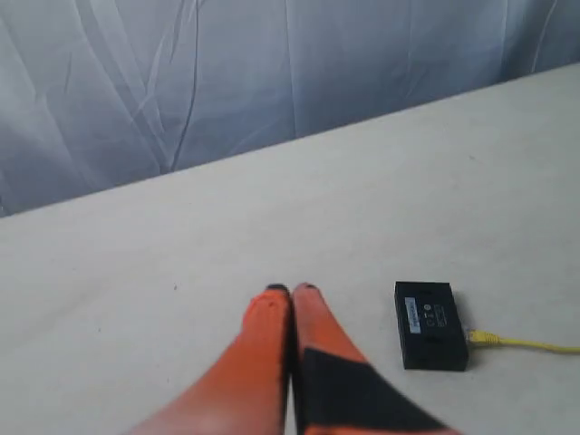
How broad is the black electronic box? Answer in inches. Maybe 2.2 in.
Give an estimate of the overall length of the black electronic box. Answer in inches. I'd put the black electronic box at 3.2 in.
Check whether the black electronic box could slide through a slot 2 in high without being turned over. Yes
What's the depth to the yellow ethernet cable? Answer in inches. The depth is 16.0 in.
